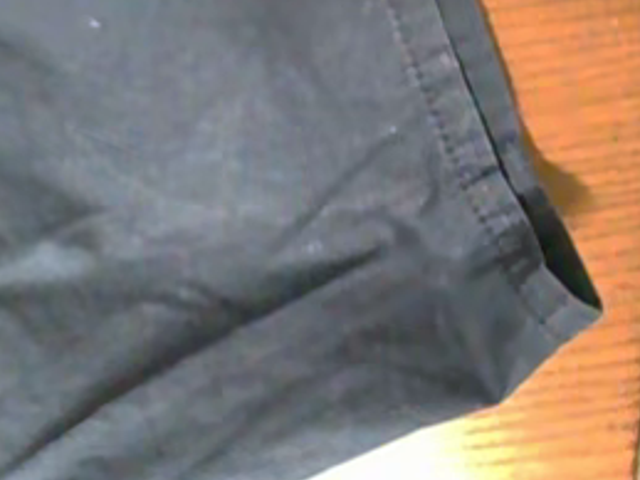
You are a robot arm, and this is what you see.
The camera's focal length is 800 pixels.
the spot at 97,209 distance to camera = 220mm
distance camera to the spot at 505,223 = 224mm
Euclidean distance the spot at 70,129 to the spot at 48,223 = 27mm
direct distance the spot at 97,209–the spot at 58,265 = 20mm
